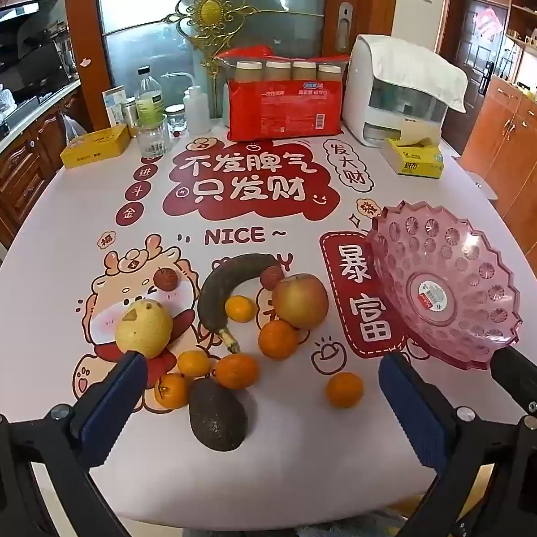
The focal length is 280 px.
If a lidar swept both from the same distance, which of the dark avocado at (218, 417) or the red package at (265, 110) would it hit with more beams?
the red package
Is it a mistake to try to cover the red package with a cloth cut exactly to the outline of the brown fruit at (300, 300)?
yes
To list the brown fruit at (300, 300) after the dark avocado when naming things across the image from one edge to the other, which edge, left or right, do you begin at?
left
Applying a synthetic depth-of-field filter focused right near the lens, which would lose more detail, the red package or the brown fruit at (300, 300)?
the red package
To list the brown fruit at (300, 300) after the dark avocado when naming things across the image from one edge to the other, which edge, left or right, do you begin at?
left
If this photo were flipped upside down, would the brown fruit at (300, 300) appear above the red package?
yes
